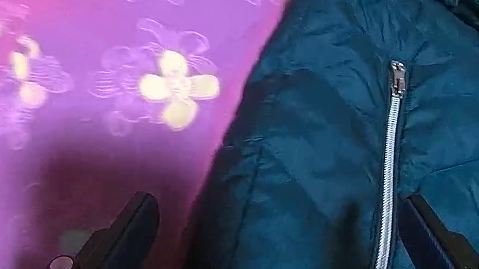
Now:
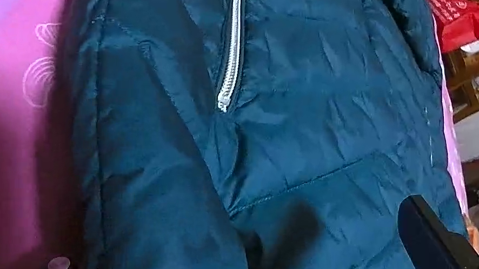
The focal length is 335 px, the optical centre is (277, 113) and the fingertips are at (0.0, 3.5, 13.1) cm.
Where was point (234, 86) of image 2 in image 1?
out of view
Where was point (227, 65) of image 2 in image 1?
[377, 257]
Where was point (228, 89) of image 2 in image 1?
out of view
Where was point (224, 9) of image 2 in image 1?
[374, 192]
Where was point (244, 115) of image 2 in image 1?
out of view
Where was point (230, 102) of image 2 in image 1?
out of view
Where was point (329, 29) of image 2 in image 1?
out of view
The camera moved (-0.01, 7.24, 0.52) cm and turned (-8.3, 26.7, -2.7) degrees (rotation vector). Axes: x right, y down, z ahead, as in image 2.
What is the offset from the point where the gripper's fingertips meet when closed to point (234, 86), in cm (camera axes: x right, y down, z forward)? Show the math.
In image 1: out of view, so can't triangulate
Estimated depth ≈ 15.7 cm
Right of the camera = (x − centre x) × depth / focal length = (234 − 277) × 15.7 / 335 = -2.0 cm
Down from the camera = (y − centre y) × depth / focal length = (86 − 113) × 15.7 / 335 = -1.3 cm
From the fingertips = (right, down, depth) − fingertips = (-2.0, -1.3, 15.7) − (0.0, 3.5, 13.1) = (-2.0, -4.8, 2.6) cm
Between the fingers? no
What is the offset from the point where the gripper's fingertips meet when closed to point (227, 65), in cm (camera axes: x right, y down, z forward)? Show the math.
In image 1: (377, 257)
Lens distortion: too large to triangulate
Estimated depth ≈ 15.6 cm
Right of the camera = (x − centre x) × depth / focal length = (227 − 277) × 15.6 / 335 = -2.3 cm
Down from the camera = (y − centre y) × depth / focal length = (65 − 113) × 15.6 / 335 = -2.2 cm
From the fingertips = (right, down, depth) − fingertips = (-2.3, -2.2, 15.6) − (0.0, 3.5, 13.1) = (-2.3, -5.7, 2.5) cm
Between the fingers? no
